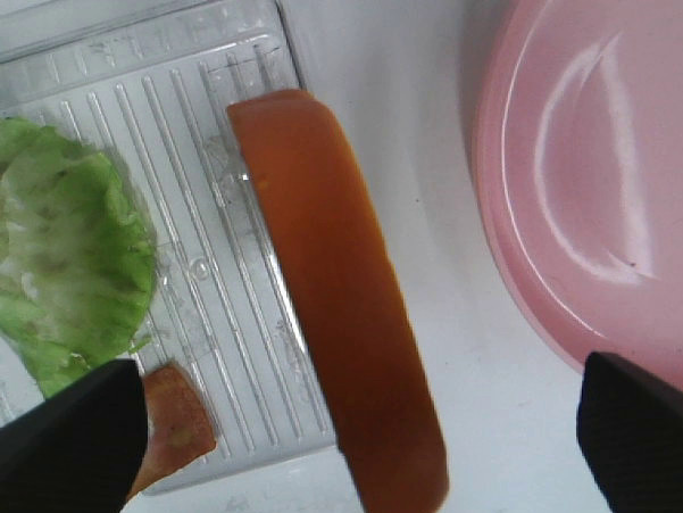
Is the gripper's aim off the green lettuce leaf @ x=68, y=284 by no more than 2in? no
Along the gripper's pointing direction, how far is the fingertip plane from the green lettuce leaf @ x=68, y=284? approximately 3.9in
